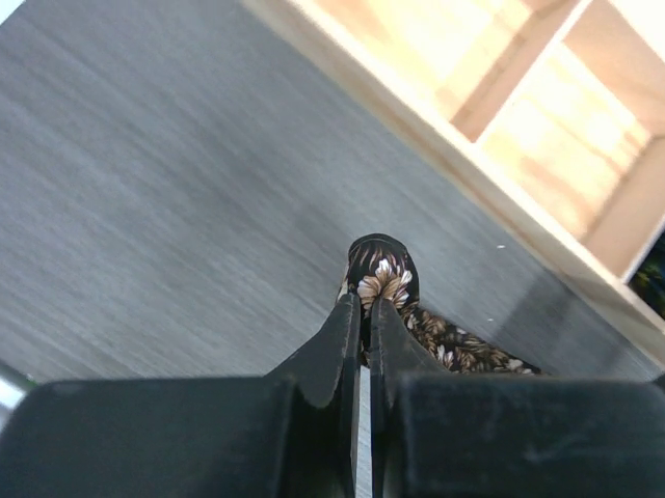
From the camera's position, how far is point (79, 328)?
0.785 ft

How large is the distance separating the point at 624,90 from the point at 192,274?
10.69 inches

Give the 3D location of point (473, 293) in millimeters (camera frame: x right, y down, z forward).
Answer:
(86, 27, 265)

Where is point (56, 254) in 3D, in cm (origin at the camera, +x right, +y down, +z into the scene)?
(-13.7, 0.3, 23.5)

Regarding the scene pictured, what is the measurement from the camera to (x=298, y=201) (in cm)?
24.8

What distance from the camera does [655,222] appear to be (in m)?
0.23

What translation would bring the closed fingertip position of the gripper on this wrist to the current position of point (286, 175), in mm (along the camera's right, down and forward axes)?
(-35, -58, 97)

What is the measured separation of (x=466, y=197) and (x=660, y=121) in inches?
5.07

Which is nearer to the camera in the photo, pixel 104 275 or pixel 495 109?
pixel 495 109

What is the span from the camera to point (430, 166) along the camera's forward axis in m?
0.26

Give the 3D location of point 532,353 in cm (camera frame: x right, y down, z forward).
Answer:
(12.7, 6.6, 27.4)

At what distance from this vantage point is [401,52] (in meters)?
0.24

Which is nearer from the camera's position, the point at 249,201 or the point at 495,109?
the point at 495,109

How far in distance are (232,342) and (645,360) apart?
27.0cm

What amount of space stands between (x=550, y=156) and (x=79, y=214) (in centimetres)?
26.2

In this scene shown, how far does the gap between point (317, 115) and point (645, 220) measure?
19.1 cm

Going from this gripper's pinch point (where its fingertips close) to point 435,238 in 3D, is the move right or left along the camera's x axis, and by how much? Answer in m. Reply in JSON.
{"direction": "right", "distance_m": 0.051}

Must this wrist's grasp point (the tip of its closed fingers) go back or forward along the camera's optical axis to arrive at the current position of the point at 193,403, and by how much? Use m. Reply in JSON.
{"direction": "back", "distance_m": 0.115}

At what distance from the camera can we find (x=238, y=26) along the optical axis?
0.24 metres

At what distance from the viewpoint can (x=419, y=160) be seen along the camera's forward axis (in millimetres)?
255

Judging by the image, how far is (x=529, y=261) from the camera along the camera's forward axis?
269 mm

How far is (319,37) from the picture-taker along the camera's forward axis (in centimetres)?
20.9

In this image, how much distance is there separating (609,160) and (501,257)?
0.306ft

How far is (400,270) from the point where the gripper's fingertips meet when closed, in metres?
0.02
